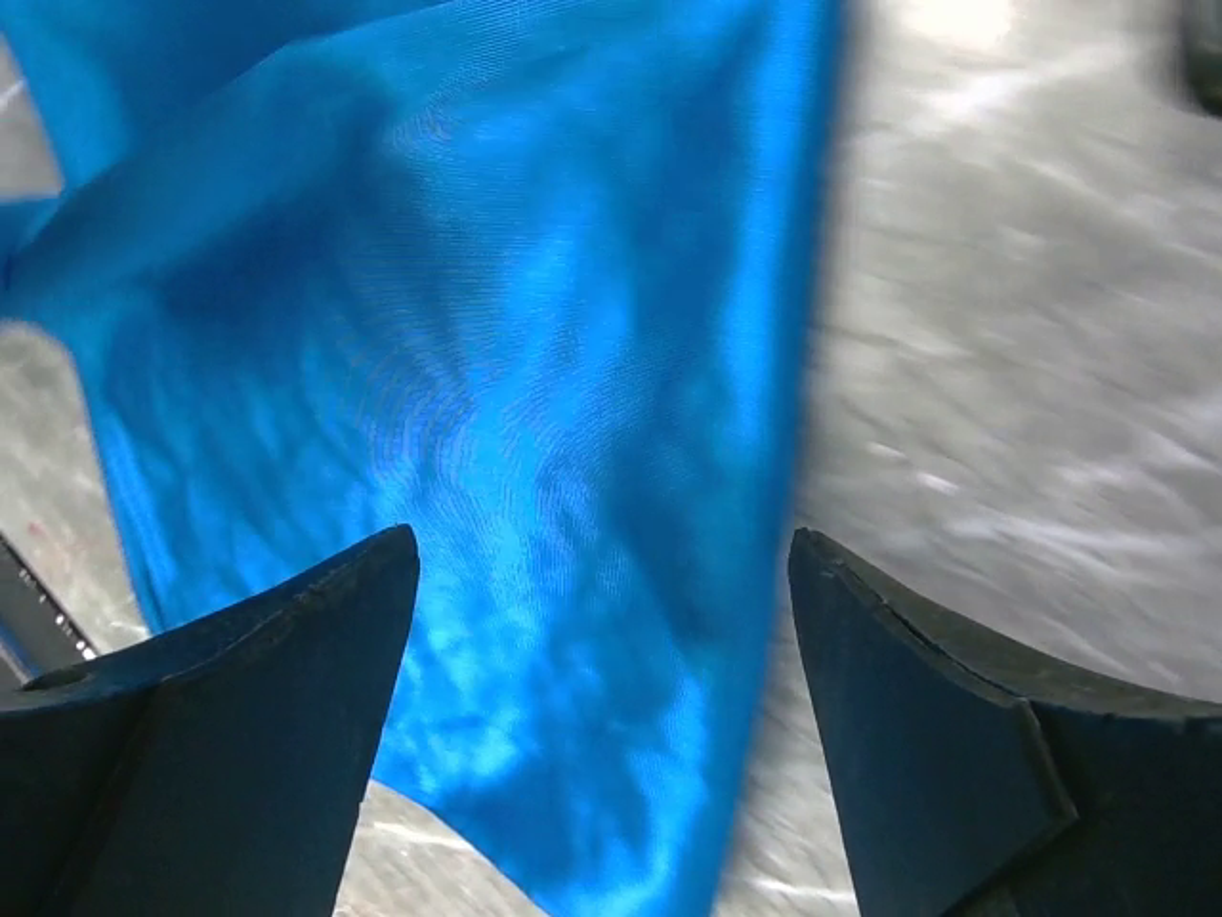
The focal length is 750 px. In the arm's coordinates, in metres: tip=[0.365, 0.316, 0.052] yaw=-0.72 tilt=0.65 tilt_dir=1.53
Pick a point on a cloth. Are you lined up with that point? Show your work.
Cloth: pixel (451, 268)
Spot straight below the gripper: (662, 488)
Error right in the picture ≈ -0.056 m
Error up in the picture ≈ 0.047 m
Picture right, in the arm's axes = (cos(yaw), sin(yaw)) = (cos(-0.72), sin(-0.72)) = (0.752, -0.659)
Picture up, in the arm's axes = (-sin(yaw), cos(yaw)) = (0.659, 0.752)
Move = error right · picture right + error up · picture up = -0.056 · (0.752, -0.659) + 0.047 · (0.659, 0.752) = (-0.011, 0.072) m
Goal = tip + move = (0.365, 0.316) + (-0.011, 0.072) = (0.354, 0.388) m
Length of the move = √((-0.011)² + 0.072²) = 0.073 m
Lined up (within 0.02 m)? 0.073 ≥ 0.02, so no
